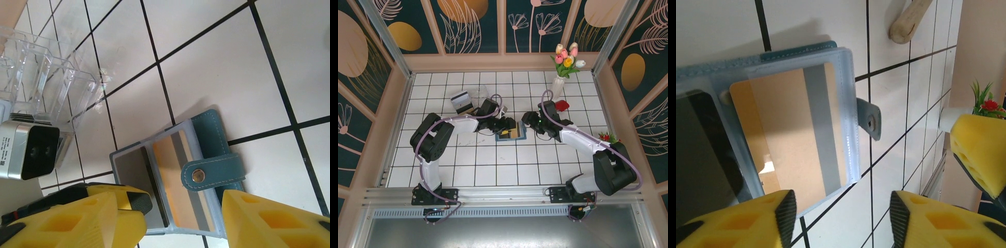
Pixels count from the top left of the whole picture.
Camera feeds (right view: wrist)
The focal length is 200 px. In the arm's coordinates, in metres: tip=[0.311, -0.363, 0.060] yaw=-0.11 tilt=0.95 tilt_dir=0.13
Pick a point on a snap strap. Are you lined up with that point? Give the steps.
Snap strap: at (869, 120)
Spot straight below the gripper: (791, 176)
Gap right in the image ≈ 0.057 m
Gap up in the image ≈ 0.023 m
Image right, in the arm's axes = (cos(yaw), sin(yaw)) = (cos(-0.11), sin(-0.11)) = (0.994, -0.110)
Image up, in the arm's axes = (-sin(yaw), cos(yaw)) = (0.110, 0.994)
Move = gap right × image right + gap up × image up = 0.057 × (0.994, -0.110) + 0.023 × (0.110, 0.994) = (0.059, 0.017) m
Goal = tip + move = (0.311, -0.363) + (0.059, 0.017) = (0.370, -0.346) m
Length of the move = √(0.059² + 0.017²) = 0.061 m
Lined up (within 0.02 m)? 0.061 ≥ 0.02, so no
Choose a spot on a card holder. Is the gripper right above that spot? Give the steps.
Card holder: at (846, 93)
Spot straight below the gripper: (791, 176)
Gap right in the image ≈ 0.041 m
Gap up in the image ≈ 0.043 m
Image right, in the arm's axes = (cos(yaw), sin(yaw)) = (cos(-0.11), sin(-0.11)) = (0.994, -0.110)
Image up, in the arm's axes = (-sin(yaw), cos(yaw)) = (0.110, 0.994)
Move = gap right × image right + gap up × image up = 0.041 × (0.994, -0.110) + 0.043 × (0.110, 0.994) = (0.045, 0.038) m
Goal = tip + move = (0.311, -0.363) + (0.045, 0.038) = (0.356, -0.325) m
Length of the move = √(0.045² + 0.038²) = 0.059 m
Lined up (within 0.02 m)? 0.059 ≥ 0.02, so no
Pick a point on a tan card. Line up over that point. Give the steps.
Tan card: at (784, 134)
Spot straight below the gripper: (791, 176)
Gap right in the image ≈ -0.002 m
Gap up in the image ≈ 0.026 m
Image right, in the arm's axes = (cos(yaw), sin(yaw)) = (cos(-0.11), sin(-0.11)) = (0.994, -0.110)
Image up, in the arm's axes = (-sin(yaw), cos(yaw)) = (0.110, 0.994)
Move = gap right × image right + gap up × image up = -0.002 × (0.994, -0.110) + 0.026 × (0.110, 0.994) = (0.001, 0.026) m
Goal = tip + move = (0.311, -0.363) + (0.001, 0.026) = (0.312, -0.337) m
Length of the move = √(0.001² + 0.026²) = 0.026 m
Already lined up (within 0.02 m)? 0.026 ≥ 0.02, so no
